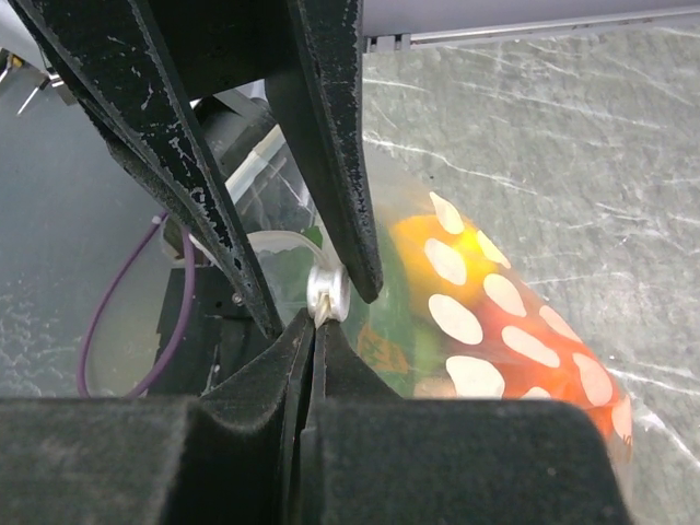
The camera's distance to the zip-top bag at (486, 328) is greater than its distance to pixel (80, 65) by 12.3cm.
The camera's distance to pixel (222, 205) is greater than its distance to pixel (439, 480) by 7.5cm.
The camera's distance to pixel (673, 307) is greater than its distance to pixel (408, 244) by 14.4cm.
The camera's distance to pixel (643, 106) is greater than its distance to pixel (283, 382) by 36.3cm.
